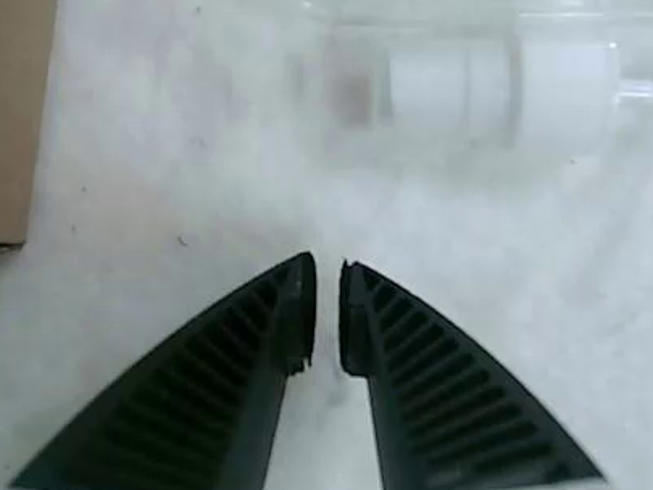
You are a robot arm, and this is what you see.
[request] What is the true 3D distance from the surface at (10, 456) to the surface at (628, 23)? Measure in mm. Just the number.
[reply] 147
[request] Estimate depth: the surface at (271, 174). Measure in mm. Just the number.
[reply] 143
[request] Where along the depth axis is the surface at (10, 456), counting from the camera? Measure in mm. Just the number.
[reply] 140
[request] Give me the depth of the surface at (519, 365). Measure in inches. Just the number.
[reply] 5.7
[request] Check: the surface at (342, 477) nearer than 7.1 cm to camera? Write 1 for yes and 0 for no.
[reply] 0
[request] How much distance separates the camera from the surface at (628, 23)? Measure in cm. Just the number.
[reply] 14.5
